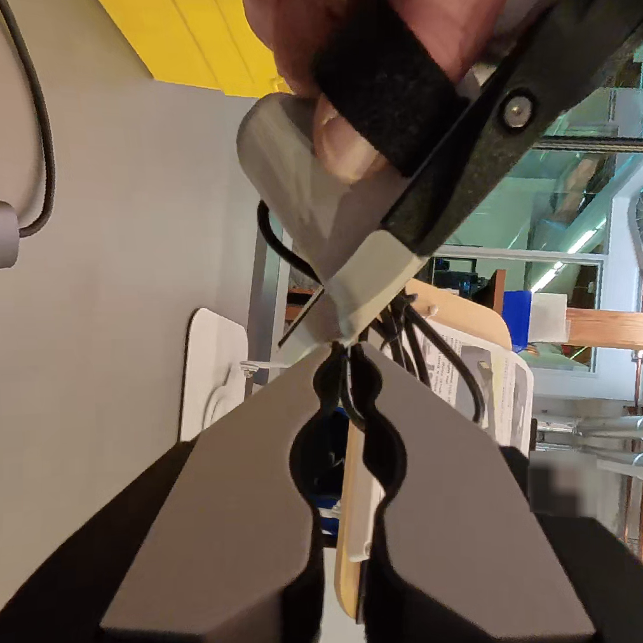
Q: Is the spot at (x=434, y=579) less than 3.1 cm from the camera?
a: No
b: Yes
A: a
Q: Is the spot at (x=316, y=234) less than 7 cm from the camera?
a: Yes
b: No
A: b
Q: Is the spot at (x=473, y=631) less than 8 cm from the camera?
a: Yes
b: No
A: a
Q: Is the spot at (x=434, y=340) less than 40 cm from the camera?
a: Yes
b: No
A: a
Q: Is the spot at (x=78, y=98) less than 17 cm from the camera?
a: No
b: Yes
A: a
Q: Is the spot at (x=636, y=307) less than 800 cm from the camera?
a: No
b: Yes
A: b
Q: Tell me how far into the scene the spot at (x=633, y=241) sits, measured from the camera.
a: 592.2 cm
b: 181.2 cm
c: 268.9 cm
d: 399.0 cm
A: d
